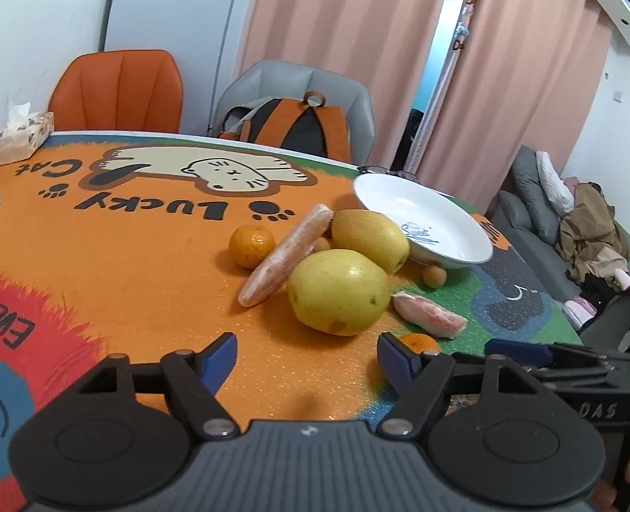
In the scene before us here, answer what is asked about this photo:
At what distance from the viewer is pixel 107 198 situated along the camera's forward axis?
28.5 centimetres

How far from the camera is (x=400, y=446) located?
0.052 metres

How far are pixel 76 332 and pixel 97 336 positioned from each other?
0.060ft

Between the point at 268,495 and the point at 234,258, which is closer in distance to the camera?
the point at 268,495

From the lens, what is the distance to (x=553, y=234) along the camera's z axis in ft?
5.223

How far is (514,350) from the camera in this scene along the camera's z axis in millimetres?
195

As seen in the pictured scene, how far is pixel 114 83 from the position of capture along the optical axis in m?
0.728

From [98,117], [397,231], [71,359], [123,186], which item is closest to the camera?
[71,359]

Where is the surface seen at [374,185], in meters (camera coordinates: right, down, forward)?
(0.084, -0.100, 0.418)

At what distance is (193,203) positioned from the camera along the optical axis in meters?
0.321

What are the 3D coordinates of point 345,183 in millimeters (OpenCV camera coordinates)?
(48, -117, 480)

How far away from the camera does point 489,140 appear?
1.602 meters

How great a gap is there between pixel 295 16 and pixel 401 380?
159.5cm

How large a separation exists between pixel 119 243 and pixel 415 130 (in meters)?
1.788

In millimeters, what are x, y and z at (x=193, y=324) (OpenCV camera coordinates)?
(-86, 48, 199)

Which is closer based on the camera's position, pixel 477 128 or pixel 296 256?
pixel 296 256

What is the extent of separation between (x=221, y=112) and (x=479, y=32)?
1.487m

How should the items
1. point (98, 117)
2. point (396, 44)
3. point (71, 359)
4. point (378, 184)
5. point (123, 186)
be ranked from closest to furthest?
point (71, 359), point (123, 186), point (378, 184), point (98, 117), point (396, 44)

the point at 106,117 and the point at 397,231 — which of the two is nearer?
the point at 397,231

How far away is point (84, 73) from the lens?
0.636 metres

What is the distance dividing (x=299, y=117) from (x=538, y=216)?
1.780m

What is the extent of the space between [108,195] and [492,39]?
1932 mm

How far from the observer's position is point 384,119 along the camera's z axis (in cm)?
151.2
